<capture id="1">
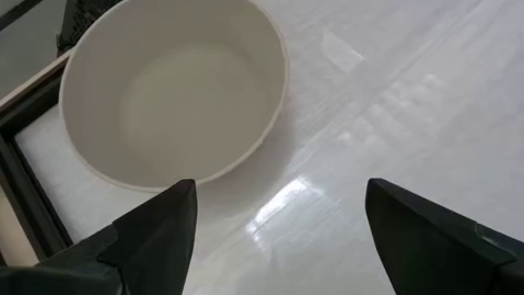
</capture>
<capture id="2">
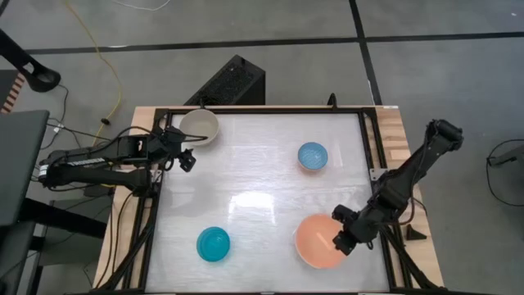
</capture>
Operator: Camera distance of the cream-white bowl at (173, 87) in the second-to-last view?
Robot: About 0.328 m from the camera.
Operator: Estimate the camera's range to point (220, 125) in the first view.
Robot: That's 0.314 m.
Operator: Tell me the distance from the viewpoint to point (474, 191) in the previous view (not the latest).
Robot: Estimated at 0.277 m.
